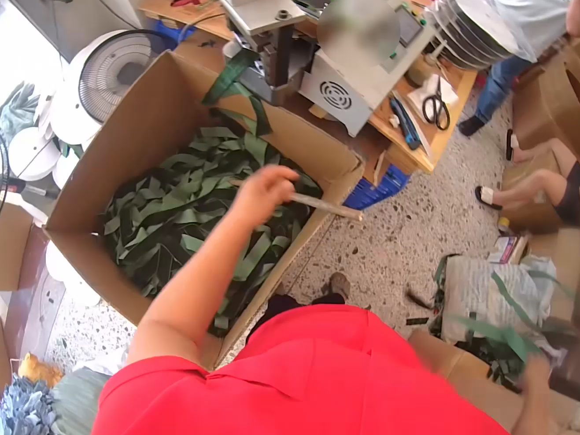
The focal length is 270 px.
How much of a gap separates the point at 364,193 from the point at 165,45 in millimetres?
952

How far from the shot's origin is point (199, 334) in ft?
1.07

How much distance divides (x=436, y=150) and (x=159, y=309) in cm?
70.9

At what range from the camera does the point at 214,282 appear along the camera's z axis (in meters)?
0.34

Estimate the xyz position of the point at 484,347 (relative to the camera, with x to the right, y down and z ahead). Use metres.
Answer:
(1.051, 0.651, 1.044)

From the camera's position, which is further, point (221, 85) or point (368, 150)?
point (368, 150)

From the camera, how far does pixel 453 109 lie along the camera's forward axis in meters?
0.65

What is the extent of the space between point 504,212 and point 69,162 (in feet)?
7.79

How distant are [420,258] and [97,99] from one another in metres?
1.66

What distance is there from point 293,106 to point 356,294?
39.86 inches

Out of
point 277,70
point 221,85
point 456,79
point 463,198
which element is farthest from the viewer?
point 463,198

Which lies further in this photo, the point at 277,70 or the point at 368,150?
the point at 368,150

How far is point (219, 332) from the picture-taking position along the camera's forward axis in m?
0.72

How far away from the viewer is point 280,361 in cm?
20.1

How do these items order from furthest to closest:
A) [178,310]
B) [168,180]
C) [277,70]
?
[168,180] → [277,70] → [178,310]

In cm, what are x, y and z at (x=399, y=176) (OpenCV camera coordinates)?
(32.4, -12.7, 75.7)

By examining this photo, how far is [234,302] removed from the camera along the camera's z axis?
2.429 ft

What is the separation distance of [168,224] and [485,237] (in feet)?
5.91

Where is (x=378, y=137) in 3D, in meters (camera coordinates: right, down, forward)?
(0.254, -0.233, 0.731)

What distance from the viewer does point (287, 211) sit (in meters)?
0.89

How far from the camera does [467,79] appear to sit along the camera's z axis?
69.5 centimetres

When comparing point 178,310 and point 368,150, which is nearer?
point 178,310

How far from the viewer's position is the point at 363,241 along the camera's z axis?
4.456 ft
